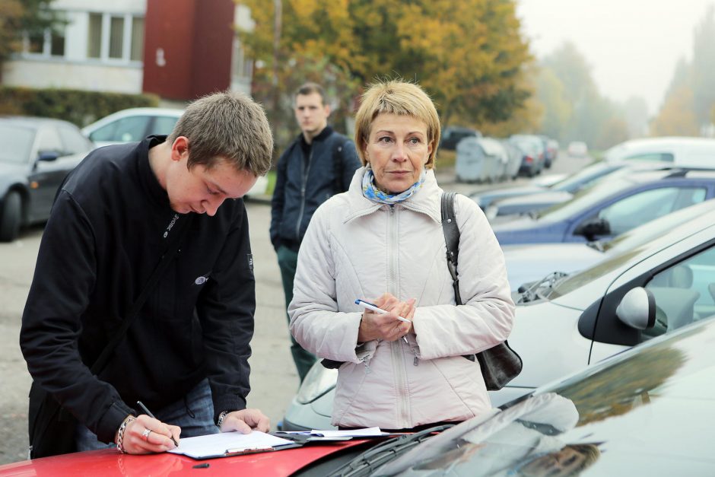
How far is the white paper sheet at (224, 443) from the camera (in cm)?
245.7
